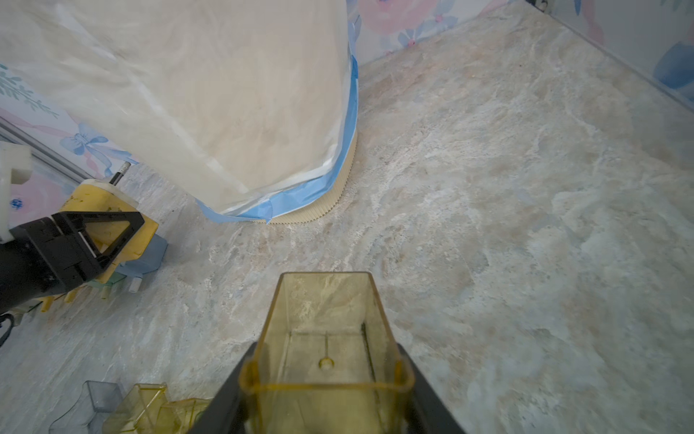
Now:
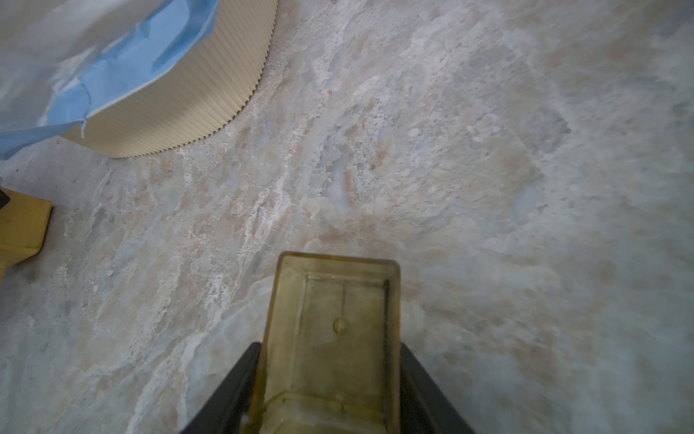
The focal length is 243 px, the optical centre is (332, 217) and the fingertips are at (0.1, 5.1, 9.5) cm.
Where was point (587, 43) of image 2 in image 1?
[503, 225]
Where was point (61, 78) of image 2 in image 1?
[263, 198]
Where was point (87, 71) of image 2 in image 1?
[274, 197]
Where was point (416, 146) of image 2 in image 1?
[419, 256]
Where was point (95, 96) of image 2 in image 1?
[275, 207]
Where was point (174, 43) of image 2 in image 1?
[314, 193]
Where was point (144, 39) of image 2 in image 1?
[302, 188]
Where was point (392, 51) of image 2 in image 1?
[413, 202]
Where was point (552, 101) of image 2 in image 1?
[484, 249]
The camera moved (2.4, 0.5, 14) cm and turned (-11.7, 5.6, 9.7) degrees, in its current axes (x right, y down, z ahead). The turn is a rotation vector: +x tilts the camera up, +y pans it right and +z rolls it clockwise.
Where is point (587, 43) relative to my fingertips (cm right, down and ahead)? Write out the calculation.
Match in image 1: (503, 225)
Lens distortion: small
Without the rotation = (503, 225) rotated by (11.7, -5.6, -9.7) degrees = (468, 150)
Parallax in x = 468 - 587 = -119 px
Pixels from centre = 468 - 332 = 136 px
Depth = (focal length * move right - pixels from centre * move ahead) / parallax = (243 * 2.4 - 136 * 14) / (-119) = (583.2 - 1904) / (-119) = -1320.8 / (-119) = 11.1 cm
Right of the camera ≈ 11.7 cm
Down from the camera ≈ -7.4 cm
Offset = (right, down, depth) - fingertips = (11.7, -7.4, 11.1) - (0.1, 5.1, 9.5) = (11.6, -12.5, 1.6) cm
Between the fingers? no
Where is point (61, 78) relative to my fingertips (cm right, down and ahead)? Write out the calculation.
Match in image 1: (263, 198)
Lens distortion: small
Without the rotation = (263, 198) rotated by (11.7, -5.6, -9.7) degrees = (227, 160)
Parallax in x = 227 - 61 = 166 px
Pixels from centre = 227 - 332 = -105 px
Depth = (focal length * move right - pixels from centre * move ahead) / parallax = (243 * 2.4 - (-105) * 14) / 166 = (583.2 - (-1470)) / 166 = 2053.2 / 166 = 12.4 cm
Right of the camera ≈ -13.8 cm
Down from the camera ≈ -6.7 cm
Offset = (right, down, depth) - fingertips = (-13.8, -6.7, 12.4) - (0.1, 5.1, 9.5) = (-13.9, -11.8, 2.9) cm
Between the fingers? no
